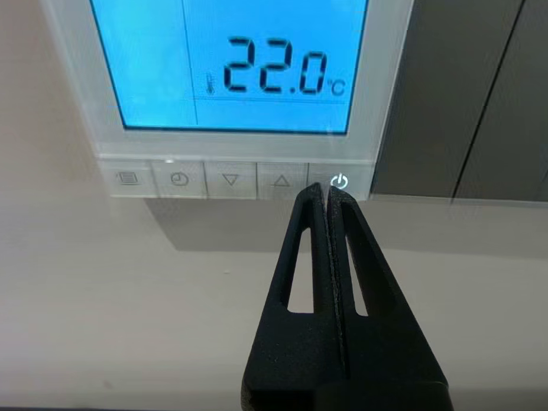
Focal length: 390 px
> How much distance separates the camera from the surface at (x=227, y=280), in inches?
7.0 inches
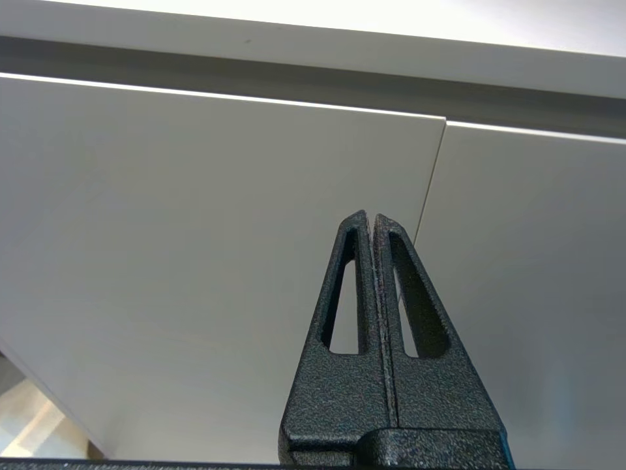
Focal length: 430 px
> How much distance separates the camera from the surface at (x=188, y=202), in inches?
12.9 inches
